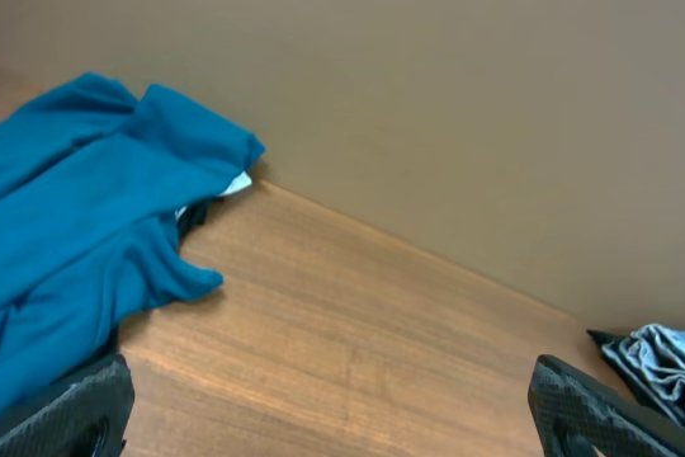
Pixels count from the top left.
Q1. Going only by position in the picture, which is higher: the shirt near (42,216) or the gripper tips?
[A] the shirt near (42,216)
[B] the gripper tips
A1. A

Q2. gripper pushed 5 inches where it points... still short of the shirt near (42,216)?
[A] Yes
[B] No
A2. A

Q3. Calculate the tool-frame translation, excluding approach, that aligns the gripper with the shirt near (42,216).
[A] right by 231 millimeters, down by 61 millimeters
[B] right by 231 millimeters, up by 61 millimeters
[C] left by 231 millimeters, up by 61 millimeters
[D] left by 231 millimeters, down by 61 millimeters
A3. D

